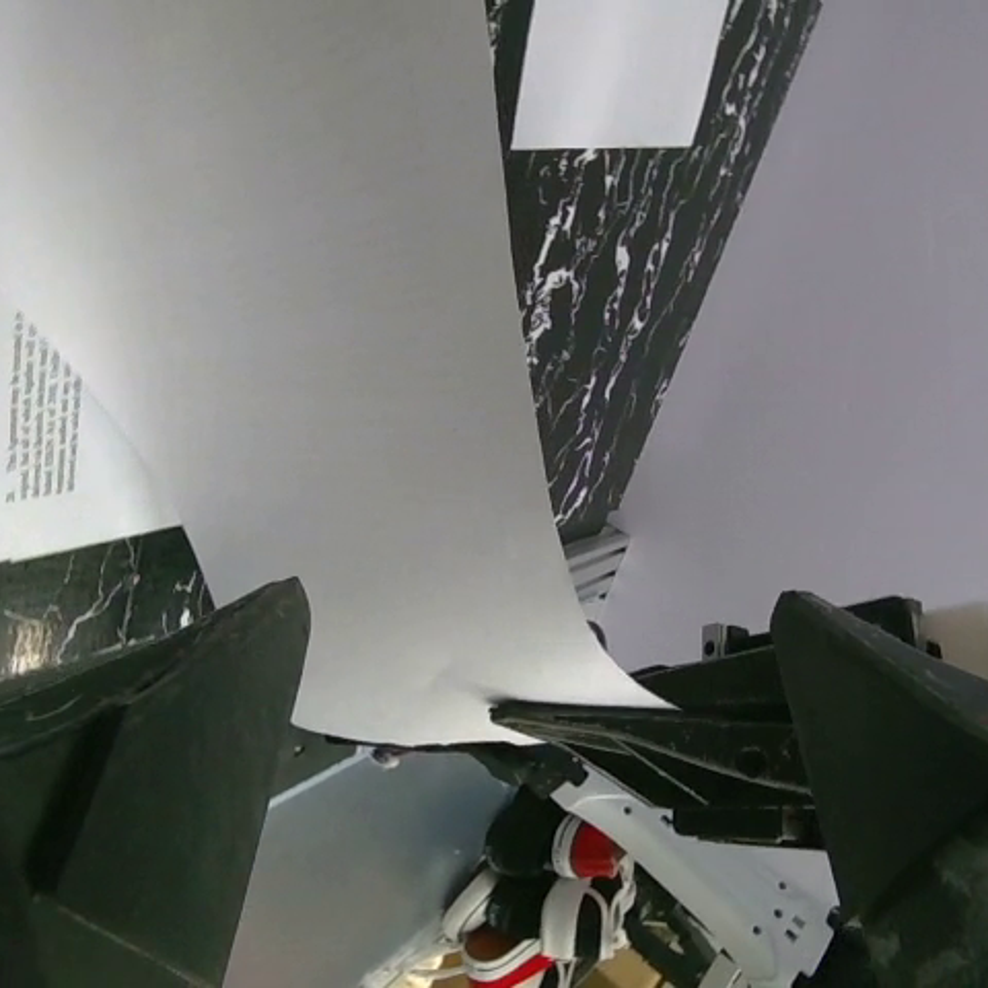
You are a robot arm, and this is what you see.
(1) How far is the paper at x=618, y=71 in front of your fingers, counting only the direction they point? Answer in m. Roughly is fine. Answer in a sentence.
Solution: The remaining forward travel before the fingers are even with the paper at x=618, y=71 is 0.42 m.
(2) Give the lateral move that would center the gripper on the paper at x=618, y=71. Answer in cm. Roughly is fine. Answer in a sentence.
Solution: The left-right offset of the paper at x=618, y=71 with respect to the end effector is 4 cm to the right.
